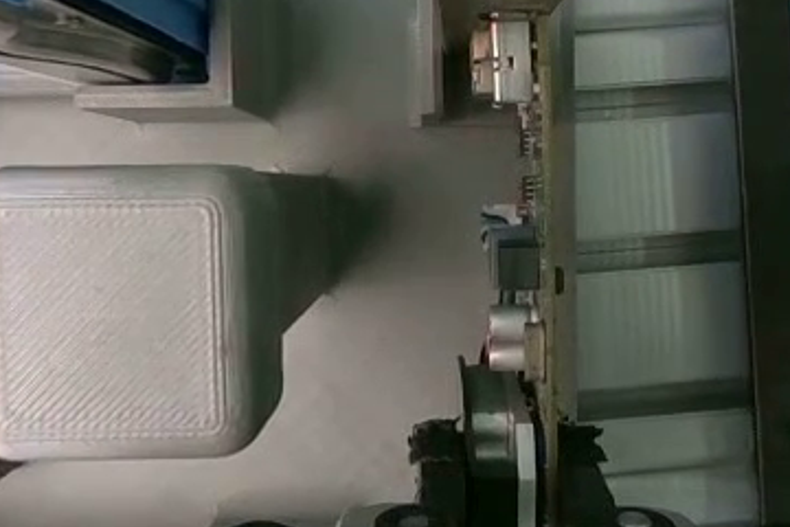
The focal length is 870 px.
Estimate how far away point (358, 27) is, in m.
0.221
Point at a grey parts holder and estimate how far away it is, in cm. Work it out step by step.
Location: (134, 293)
Edge pixels: (147, 169), (152, 458)
Span in the image = √((152 − 147)² + (458 − 169)²) = 289 px
True span ≈ 2.8 cm
Depth = focal length × true span ÷ span in the image = 870 × 2.8 ÷ 289 = 8.4 cm
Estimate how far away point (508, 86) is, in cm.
14.7
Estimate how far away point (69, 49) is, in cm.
14.3
